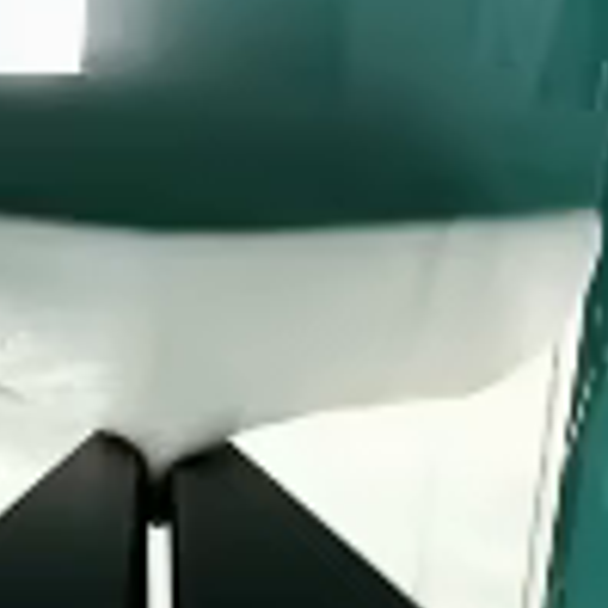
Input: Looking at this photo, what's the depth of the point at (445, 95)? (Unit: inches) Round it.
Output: 11 inches.
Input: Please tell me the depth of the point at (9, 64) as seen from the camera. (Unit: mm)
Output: 276 millimetres.
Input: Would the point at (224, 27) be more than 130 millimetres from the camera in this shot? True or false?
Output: True.
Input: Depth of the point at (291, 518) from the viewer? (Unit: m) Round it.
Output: 0.13 metres.
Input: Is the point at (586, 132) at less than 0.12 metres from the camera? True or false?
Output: False.
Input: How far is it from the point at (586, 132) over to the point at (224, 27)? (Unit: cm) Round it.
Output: 7 centimetres.
